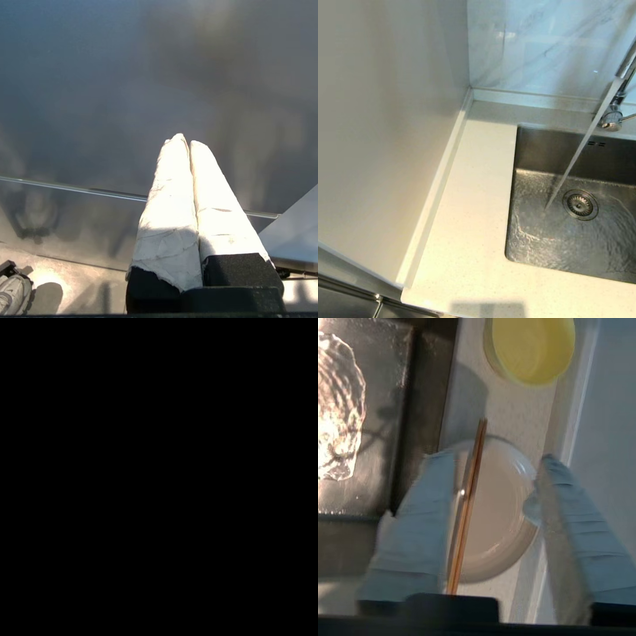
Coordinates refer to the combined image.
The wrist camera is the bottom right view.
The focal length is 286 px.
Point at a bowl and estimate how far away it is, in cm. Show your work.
Pixel: (531, 347)
Edges: (485, 352), (573, 352)
Span in the image = 573 - 485 = 88 px
Real span ~ 11.7 cm
Depth = focal length * real span / span in the image = 286 * 11.7 / 88 = 38.0 cm
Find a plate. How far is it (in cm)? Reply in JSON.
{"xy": [494, 512], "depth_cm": 40.2}
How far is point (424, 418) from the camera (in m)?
0.443
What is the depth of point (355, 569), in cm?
40.6
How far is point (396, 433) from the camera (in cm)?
55.9
